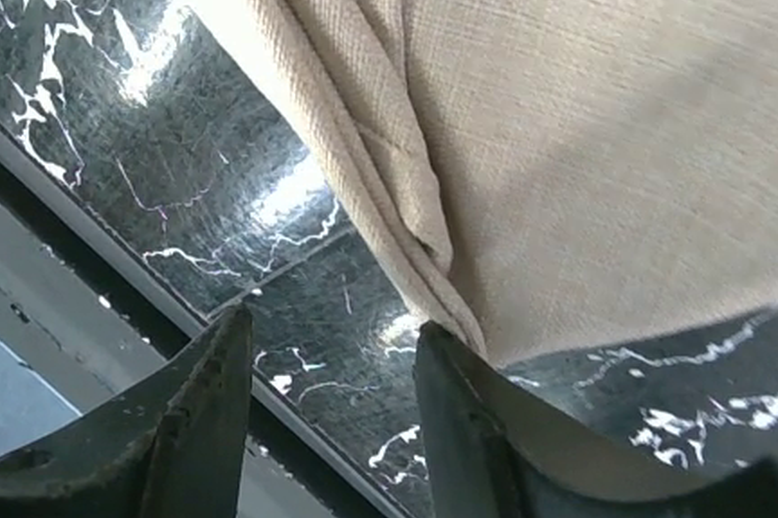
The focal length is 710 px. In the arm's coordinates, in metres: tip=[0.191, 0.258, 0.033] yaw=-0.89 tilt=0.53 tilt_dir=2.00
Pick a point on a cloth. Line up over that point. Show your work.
Cloth: at (577, 42)
Going straight down, the gripper lands at: (385, 249)
Error right in the picture ~ 0.033 m
Error up in the picture ~ 0.065 m
Picture right, in the arm's axes = (cos(yaw), sin(yaw)) = (cos(-0.89), sin(-0.89)) = (0.629, -0.777)
Picture up, in the arm's axes = (-sin(yaw), cos(yaw)) = (0.777, 0.629)
Move = error right * picture right + error up * picture up = 0.033 * (0.629, -0.777) + 0.065 * (0.777, 0.629) = (0.071, 0.015) m
New position = tip + move = (0.191, 0.258) + (0.071, 0.015) = (0.262, 0.273) m
Distance to move = sqrt(0.071**2 + 0.015**2) = 0.073 m
Lined up already (within 0.02 m)? 0.073 >= 0.02, so no
